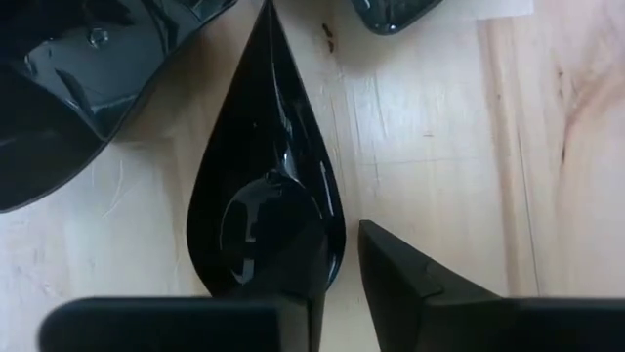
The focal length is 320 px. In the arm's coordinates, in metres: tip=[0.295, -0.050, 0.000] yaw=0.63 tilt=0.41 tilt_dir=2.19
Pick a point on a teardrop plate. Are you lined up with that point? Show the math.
Teardrop plate: pixel (264, 204)
Where the gripper would land: (342, 231)
Error right in the picture ≈ -0.026 m
Error up in the picture ≈ 0.010 m
Picture right, in the arm's axes = (cos(yaw), sin(yaw)) = (cos(0.63), sin(0.63)) = (0.808, 0.589)
Picture up, in the arm's axes = (-sin(yaw), cos(yaw)) = (-0.589, 0.808)
Move = error right × picture right + error up × picture up = -0.026 × (0.808, 0.589) + 0.010 × (-0.589, 0.808) = (-0.027, -0.007) m
New position = tip + move = (0.295, -0.050) + (-0.027, -0.007) = (0.268, -0.057) m
Length of the move = √((-0.027)² + (-0.007)²) = 0.028 m
Lined up (within 0.02 m)? 0.028 ≥ 0.02, so no
